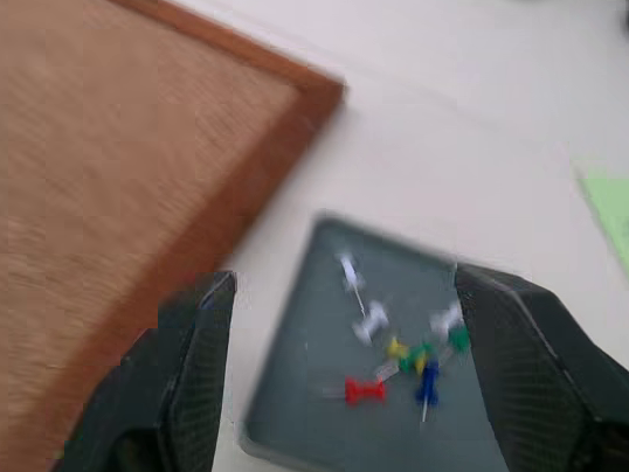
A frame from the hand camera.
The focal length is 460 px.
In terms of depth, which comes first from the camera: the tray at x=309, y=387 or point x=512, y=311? Point x=512, y=311
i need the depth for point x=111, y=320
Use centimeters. 14.0 centimeters
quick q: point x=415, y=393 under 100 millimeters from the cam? No
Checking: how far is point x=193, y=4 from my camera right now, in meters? 0.253 meters
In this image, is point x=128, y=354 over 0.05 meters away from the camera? Yes
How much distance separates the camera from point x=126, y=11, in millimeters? 231 millimeters
